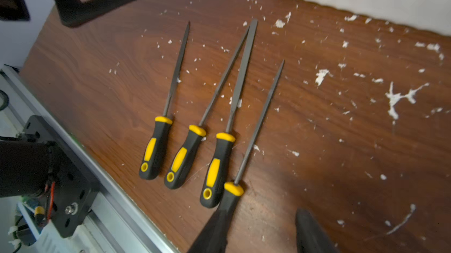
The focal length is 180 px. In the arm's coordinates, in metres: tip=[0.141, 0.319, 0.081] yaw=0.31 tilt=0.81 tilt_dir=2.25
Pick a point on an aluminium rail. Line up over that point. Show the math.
Aluminium rail: at (120, 224)
Where the gripper would land: (280, 203)
Error right in the image ≈ -0.188 m
Error up in the image ≈ -0.032 m
Image right, in the arm's axes = (cos(yaw), sin(yaw)) = (cos(0.31), sin(0.31)) = (0.952, 0.305)
Image up, in the arm's axes = (-sin(yaw), cos(yaw)) = (-0.305, 0.952)
Move = error right × image right + error up × image up = -0.188 × (0.952, 0.305) + (-0.032) × (-0.305, 0.952) = (-0.169, -0.088) m
Target = tip + move = (0.141, 0.319) + (-0.169, -0.088) = (-0.028, 0.231) m
Length of the move = √((-0.169)² + (-0.088)²) = 0.191 m
Lined up already (within 0.02 m)? 0.191 ≥ 0.02, so no
